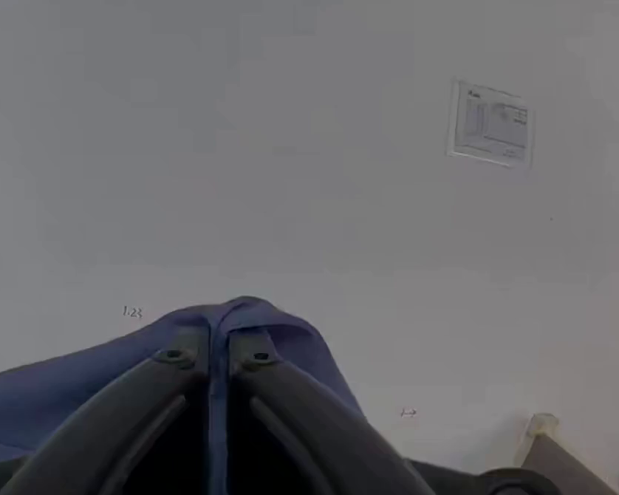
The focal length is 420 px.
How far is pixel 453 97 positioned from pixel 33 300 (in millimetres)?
972

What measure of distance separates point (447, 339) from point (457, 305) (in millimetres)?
76

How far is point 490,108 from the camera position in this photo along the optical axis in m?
0.835

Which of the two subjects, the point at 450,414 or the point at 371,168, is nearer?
the point at 371,168

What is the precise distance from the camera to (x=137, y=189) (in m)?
0.744

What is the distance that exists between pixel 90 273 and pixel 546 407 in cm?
112.0

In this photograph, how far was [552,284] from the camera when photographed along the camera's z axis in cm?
91.7

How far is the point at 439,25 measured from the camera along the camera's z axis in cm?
79.2

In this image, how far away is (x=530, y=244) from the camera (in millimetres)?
892

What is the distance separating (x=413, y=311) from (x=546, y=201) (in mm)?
399

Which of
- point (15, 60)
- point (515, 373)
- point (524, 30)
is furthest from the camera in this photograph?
point (515, 373)

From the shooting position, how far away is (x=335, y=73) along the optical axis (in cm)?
77.1

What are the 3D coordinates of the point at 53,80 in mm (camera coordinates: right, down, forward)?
(-510, -321, 681)

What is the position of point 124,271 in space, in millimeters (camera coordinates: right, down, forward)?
(-353, 57, 763)

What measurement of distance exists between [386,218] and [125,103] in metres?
0.560

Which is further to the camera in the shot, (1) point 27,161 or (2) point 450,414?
(2) point 450,414

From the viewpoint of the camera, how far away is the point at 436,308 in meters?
0.872

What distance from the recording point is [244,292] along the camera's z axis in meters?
0.804

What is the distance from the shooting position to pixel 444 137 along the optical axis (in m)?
0.826

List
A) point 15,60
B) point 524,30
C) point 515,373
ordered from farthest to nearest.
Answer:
point 515,373 > point 524,30 > point 15,60

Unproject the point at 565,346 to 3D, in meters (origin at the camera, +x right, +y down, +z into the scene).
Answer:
(0.647, 0.279, 0.949)

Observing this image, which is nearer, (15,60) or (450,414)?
(15,60)

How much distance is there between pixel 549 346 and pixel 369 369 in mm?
465
